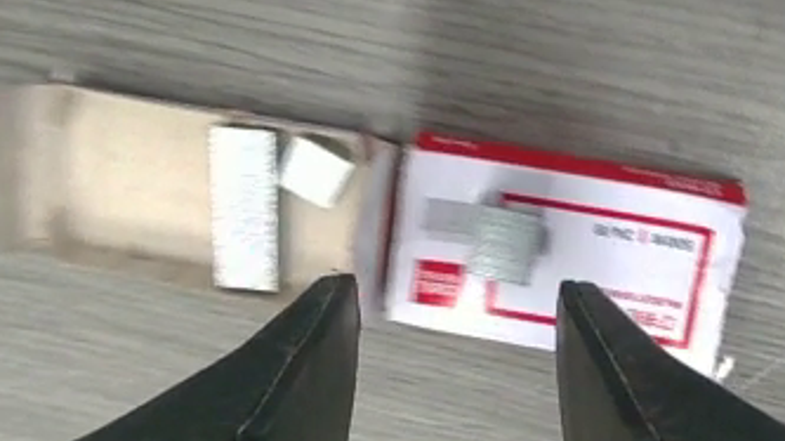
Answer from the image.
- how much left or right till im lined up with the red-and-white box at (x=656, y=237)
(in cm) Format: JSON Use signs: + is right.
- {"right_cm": 3.9}
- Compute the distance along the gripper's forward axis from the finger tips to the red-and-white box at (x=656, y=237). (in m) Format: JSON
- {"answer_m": 0.028}
